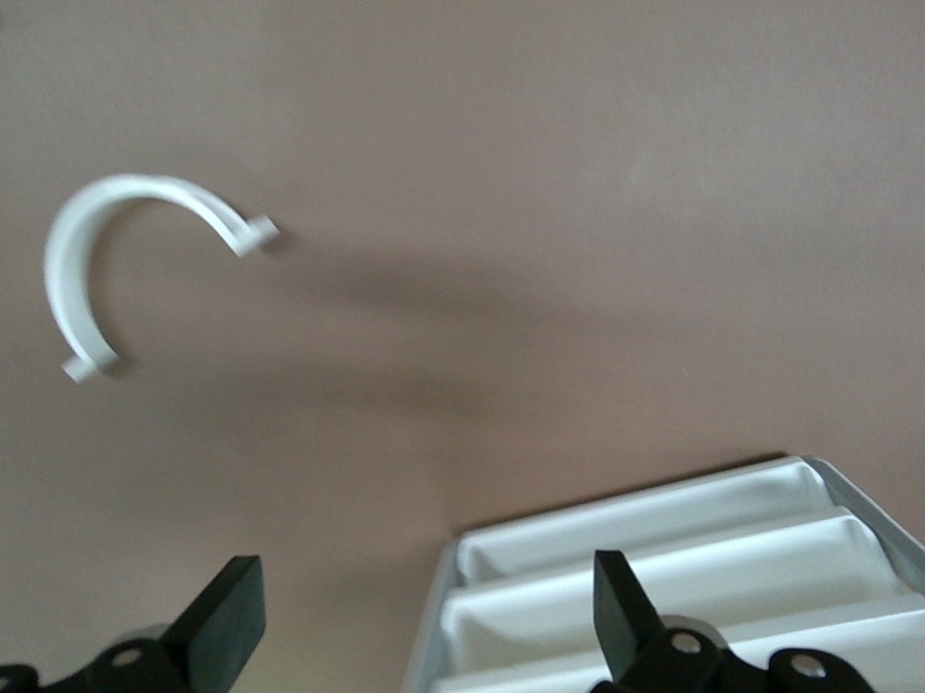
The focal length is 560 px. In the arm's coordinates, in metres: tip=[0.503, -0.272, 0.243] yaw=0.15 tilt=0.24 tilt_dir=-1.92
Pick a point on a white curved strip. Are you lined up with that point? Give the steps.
White curved strip: pixel (94, 205)
Spot straight below the gripper: (491, 340)
Gap right in the picture ~ -0.276 m
Gap up in the picture ~ 0.097 m
Picture right, in the arm's axes = (cos(yaw), sin(yaw)) = (cos(0.15), sin(0.15)) = (0.989, 0.149)
Picture up, in the arm's axes = (-sin(yaw), cos(yaw)) = (-0.149, 0.989)
Move = gap right * picture right + gap up * picture up = -0.276 * (0.989, 0.149) + 0.097 * (-0.149, 0.989) = (-0.287, 0.055) m
Goal = tip + move = (0.503, -0.272) + (-0.287, 0.055) = (0.216, -0.217) m
Length of the move = sqrt((-0.287)**2 + 0.055**2) = 0.292 m
Lined up (within 0.02 m)? 0.292 >= 0.02, so no
